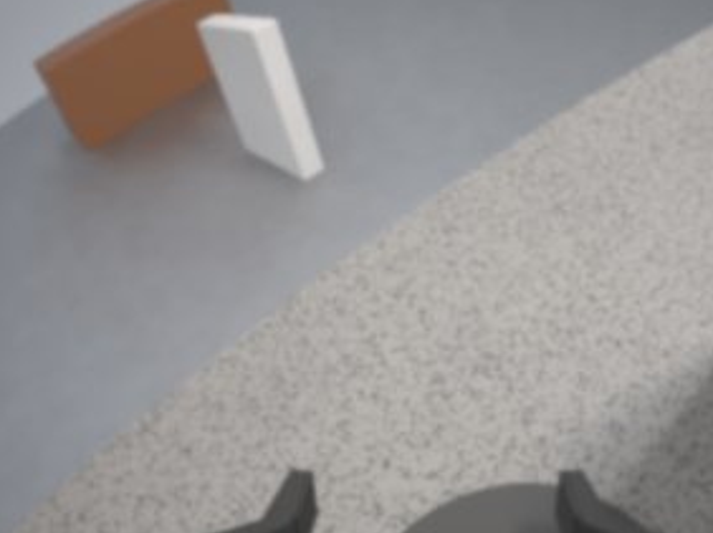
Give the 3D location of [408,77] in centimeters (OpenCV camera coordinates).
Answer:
(16.2, -65.5, 186.4)

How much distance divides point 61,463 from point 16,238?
1.189 meters

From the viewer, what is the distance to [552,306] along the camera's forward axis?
7.52 inches

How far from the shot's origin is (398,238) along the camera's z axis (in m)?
0.240

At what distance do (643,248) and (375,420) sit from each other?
4.86 inches

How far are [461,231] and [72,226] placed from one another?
71.95 inches

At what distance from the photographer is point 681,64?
313 mm

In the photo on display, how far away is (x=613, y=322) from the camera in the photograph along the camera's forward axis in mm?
179

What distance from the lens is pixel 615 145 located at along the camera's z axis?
0.256 m

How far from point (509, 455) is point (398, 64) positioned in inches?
78.32

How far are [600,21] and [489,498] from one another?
2308mm

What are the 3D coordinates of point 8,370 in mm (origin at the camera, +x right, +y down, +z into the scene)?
(-933, 234, 1290)

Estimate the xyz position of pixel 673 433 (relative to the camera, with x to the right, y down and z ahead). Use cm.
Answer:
(9.4, 4.8, 14.2)

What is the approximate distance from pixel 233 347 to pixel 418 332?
0.243 feet

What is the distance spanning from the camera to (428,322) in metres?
0.201

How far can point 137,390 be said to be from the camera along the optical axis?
1.095m

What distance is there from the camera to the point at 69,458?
1010 millimetres

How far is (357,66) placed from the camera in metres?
2.045
